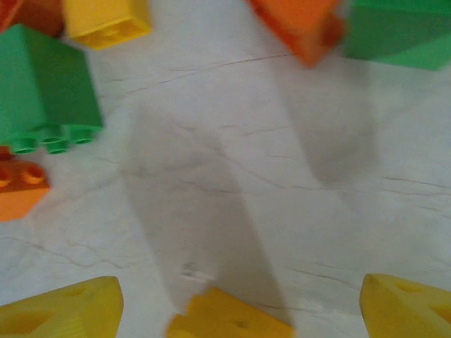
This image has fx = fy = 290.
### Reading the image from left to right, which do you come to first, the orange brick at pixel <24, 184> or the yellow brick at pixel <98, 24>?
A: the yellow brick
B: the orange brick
B

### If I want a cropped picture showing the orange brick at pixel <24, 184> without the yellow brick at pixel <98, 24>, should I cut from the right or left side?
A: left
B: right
B

